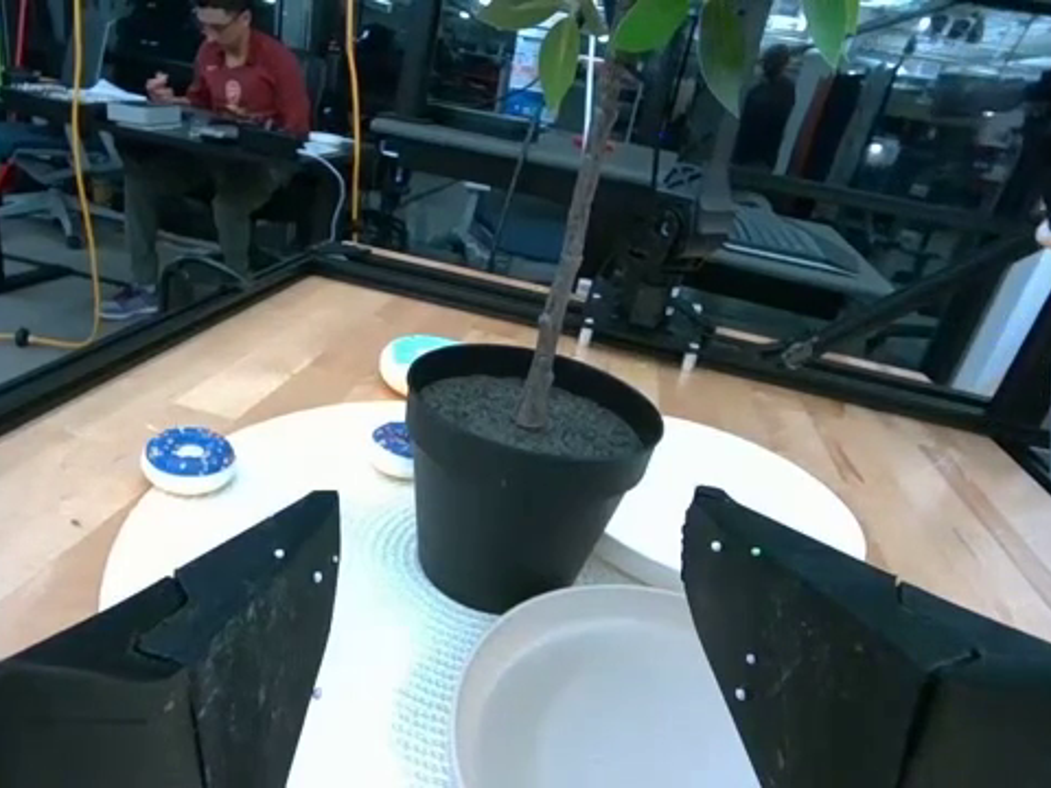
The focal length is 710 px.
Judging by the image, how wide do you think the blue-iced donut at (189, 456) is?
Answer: 1.9 in
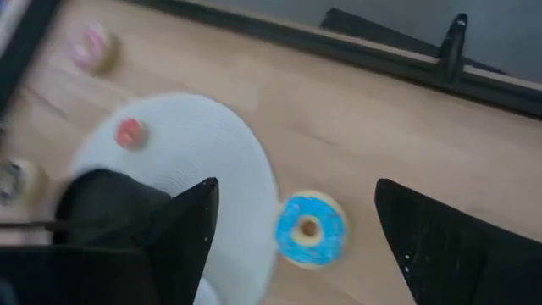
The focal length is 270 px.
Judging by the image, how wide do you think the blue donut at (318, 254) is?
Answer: 2.8 in
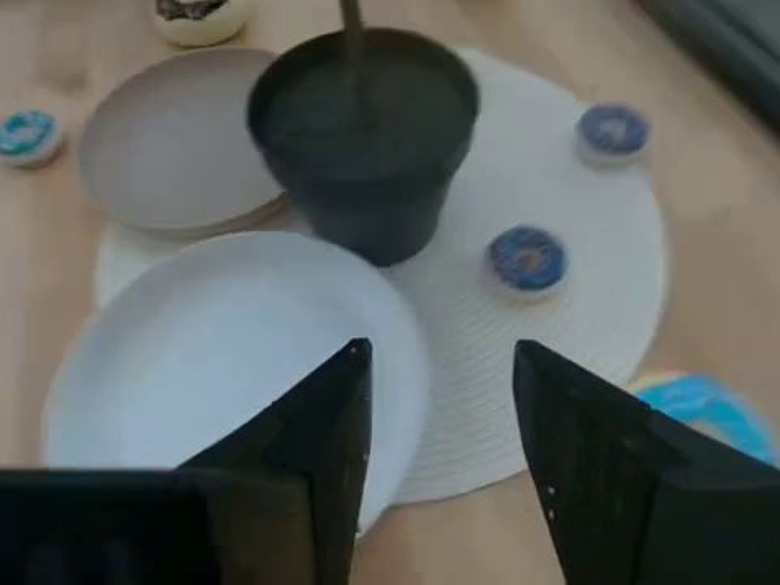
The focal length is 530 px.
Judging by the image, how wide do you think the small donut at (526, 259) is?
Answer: 1.8 in
